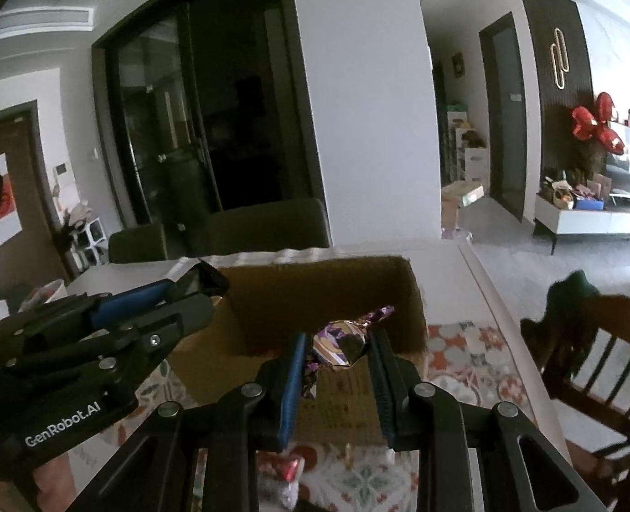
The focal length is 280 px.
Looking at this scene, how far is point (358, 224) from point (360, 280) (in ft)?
3.855

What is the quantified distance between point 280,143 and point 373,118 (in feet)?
1.879

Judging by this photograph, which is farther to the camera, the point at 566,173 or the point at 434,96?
the point at 566,173

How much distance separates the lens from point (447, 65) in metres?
3.213

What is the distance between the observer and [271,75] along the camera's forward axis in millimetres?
1338

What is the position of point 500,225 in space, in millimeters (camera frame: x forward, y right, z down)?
(2225, 1742, -299)

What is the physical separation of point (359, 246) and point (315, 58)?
100.8 centimetres

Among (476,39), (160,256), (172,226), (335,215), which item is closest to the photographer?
(160,256)

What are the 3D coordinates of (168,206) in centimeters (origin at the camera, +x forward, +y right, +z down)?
(178.1, -104.3, -34.8)

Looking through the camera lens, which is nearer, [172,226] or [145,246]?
[145,246]

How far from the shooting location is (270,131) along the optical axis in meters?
1.490

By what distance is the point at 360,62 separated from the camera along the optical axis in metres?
1.068

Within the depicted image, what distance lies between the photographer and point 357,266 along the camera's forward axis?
0.305 metres

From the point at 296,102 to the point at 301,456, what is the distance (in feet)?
4.799

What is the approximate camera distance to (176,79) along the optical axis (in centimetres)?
133.7

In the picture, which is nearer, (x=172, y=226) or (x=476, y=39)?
(x=172, y=226)

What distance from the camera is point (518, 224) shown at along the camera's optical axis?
2.191 meters

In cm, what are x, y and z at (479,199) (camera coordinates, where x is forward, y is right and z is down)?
(291.5, 196.5, -69.4)

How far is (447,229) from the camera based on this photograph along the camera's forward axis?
5.721ft

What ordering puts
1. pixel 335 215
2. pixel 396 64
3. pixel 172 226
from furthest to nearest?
pixel 172 226, pixel 335 215, pixel 396 64

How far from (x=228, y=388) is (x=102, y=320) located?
0.137 metres

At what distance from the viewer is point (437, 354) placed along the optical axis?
0.337 m

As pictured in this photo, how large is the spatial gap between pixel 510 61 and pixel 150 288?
3.208m
